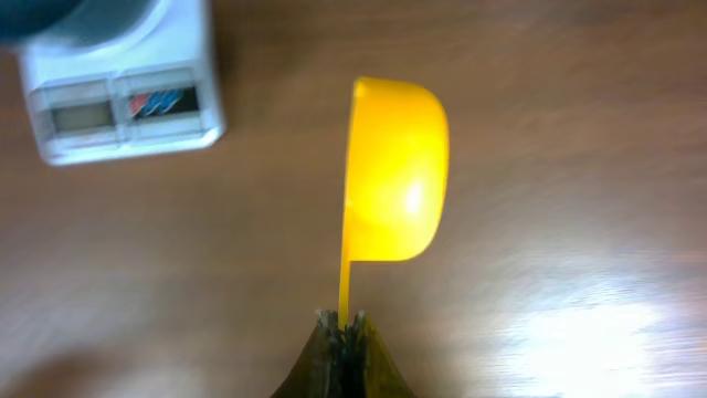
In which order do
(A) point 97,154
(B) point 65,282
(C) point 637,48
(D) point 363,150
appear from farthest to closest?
(B) point 65,282 → (A) point 97,154 → (C) point 637,48 → (D) point 363,150

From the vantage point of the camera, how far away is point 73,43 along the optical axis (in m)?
0.231

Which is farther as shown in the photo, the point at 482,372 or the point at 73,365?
the point at 73,365

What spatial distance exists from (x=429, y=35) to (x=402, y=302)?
0.714ft

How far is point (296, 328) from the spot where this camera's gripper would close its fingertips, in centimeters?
23.4

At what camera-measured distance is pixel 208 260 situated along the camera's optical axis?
0.314 m

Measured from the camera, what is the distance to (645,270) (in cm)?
27.9

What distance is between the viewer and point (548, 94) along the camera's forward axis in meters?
0.278

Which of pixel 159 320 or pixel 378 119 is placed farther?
pixel 159 320

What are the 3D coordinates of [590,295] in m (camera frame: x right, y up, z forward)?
(0.192, -0.078, 0.285)

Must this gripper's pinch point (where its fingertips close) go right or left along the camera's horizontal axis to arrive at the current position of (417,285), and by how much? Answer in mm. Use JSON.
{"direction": "right", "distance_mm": 56}

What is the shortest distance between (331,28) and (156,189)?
8.08 inches

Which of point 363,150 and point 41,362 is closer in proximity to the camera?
point 363,150

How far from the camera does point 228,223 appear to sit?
311 mm

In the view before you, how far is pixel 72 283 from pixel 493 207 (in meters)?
0.381

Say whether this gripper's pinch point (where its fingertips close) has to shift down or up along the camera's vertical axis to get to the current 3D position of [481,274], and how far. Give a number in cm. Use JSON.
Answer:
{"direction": "down", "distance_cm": 2.7}

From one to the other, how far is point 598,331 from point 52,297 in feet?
1.575

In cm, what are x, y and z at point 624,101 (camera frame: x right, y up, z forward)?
(21.1, 7.5, 27.3)

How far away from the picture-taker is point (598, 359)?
11.31 inches

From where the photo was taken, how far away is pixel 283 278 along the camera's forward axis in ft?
1.013

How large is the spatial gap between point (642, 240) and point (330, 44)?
292mm

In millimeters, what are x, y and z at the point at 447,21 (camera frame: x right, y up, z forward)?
(77, 140, 282)

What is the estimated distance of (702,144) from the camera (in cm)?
27.0

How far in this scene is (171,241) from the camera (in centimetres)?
31.7

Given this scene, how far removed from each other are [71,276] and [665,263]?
508mm

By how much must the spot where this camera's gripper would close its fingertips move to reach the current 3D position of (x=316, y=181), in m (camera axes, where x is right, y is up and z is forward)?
(-0.028, 0.049, 0.206)

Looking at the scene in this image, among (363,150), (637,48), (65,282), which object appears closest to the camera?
(363,150)
